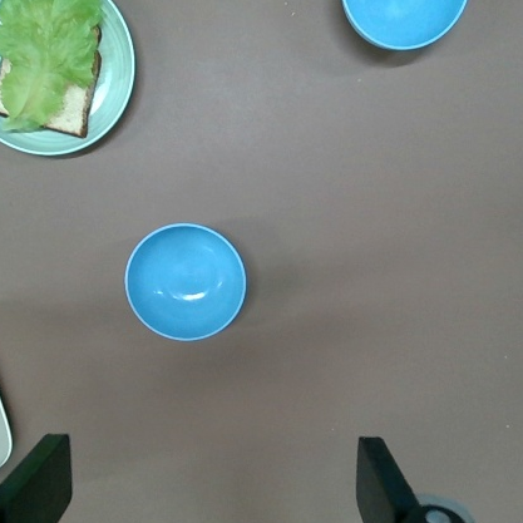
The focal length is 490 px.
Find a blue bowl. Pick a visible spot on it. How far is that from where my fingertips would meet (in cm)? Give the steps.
Where the fingertips would meet: at (216, 447), depth: about 16.4 cm
Blue bowl: at (184, 282), depth: about 59.1 cm
Forward = object depth - fingertip depth = 59.1 - 16.4 = 42.7 cm
Right of the fingertips: about -6.5 cm
Down from the fingertips: about -3.9 cm
Distance = sqrt(forward^2 + right^2 + down^2) = sqrt(42.7^2 + (-6.5)^2 + (-3.9)^2) = 43.4 cm
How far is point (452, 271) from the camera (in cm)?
60.6
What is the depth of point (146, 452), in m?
0.640
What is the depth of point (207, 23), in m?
0.549
